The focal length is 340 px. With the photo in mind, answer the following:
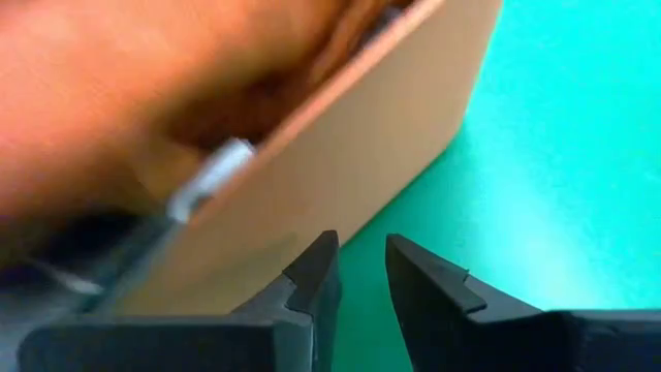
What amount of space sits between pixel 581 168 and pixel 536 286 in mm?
61

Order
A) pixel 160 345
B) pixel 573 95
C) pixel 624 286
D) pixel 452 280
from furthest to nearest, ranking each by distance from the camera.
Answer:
1. pixel 573 95
2. pixel 624 286
3. pixel 452 280
4. pixel 160 345

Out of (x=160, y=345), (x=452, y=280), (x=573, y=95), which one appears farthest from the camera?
(x=573, y=95)

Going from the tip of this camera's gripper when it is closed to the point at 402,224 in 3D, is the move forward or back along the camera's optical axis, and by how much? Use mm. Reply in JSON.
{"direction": "forward", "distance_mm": 63}

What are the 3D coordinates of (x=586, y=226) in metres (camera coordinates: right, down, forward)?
(0.112, 0.017, 0.148)

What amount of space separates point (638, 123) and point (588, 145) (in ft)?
0.08

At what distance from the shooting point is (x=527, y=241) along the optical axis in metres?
0.15

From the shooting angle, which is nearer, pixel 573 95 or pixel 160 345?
pixel 160 345

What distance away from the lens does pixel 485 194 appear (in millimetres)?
170

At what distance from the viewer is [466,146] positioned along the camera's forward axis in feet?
0.59

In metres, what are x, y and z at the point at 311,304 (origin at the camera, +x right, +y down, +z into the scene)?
(-0.004, 0.021, 0.061)

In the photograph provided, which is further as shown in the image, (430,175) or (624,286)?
(430,175)

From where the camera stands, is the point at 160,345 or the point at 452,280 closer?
the point at 160,345

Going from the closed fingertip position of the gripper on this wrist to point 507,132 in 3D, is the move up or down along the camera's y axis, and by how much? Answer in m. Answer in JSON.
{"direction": "up", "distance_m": 0.048}

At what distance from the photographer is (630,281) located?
0.14 metres

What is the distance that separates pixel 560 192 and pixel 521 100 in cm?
5.5

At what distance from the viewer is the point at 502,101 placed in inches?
7.20

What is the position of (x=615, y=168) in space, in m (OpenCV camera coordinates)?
(0.130, -0.009, 0.153)

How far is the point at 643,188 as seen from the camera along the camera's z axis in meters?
0.15

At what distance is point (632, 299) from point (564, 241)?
3.1 centimetres

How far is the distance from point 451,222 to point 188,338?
0.15 meters

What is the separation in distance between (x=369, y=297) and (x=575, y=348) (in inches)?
5.20

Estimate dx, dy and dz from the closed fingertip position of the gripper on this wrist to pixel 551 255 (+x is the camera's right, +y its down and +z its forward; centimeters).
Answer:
(8.6, 1.2, 3.9)

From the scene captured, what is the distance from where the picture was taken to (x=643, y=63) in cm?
16.7

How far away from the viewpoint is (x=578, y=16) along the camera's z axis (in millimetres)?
188

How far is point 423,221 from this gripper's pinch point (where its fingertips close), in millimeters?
71

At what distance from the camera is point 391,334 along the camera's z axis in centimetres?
15.5
